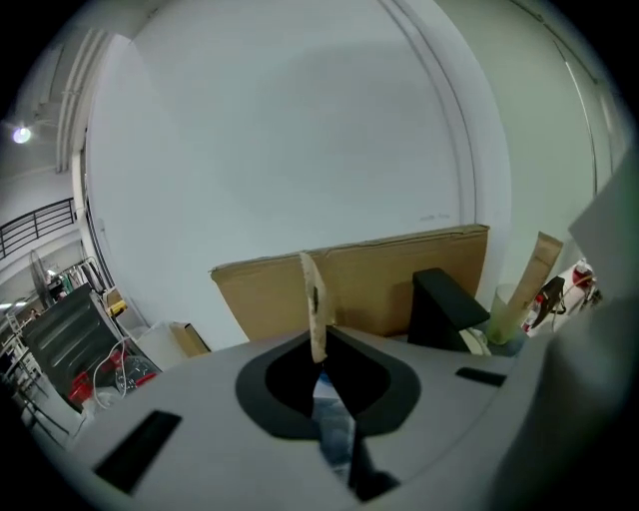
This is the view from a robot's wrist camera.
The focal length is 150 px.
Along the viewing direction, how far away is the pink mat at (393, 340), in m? I don't see a pink mat.
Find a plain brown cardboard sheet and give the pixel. (384, 273)
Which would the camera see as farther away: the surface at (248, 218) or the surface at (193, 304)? The surface at (193, 304) is deeper.
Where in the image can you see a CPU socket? I can't spot any CPU socket.
